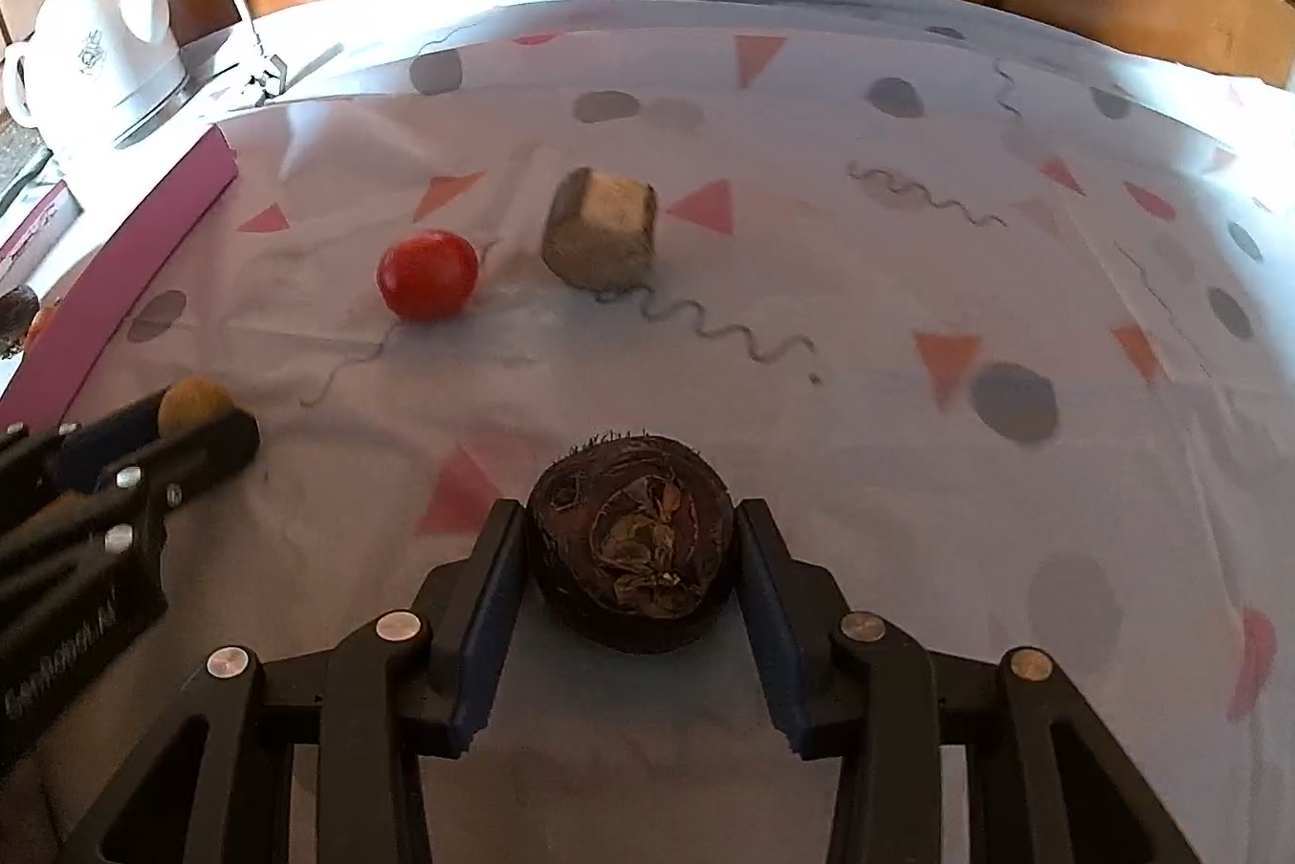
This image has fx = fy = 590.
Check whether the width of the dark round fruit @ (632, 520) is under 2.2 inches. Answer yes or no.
Yes.
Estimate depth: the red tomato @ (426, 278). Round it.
Approx. 16 centimetres.
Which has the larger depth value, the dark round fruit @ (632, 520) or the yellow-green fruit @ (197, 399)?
The yellow-green fruit.
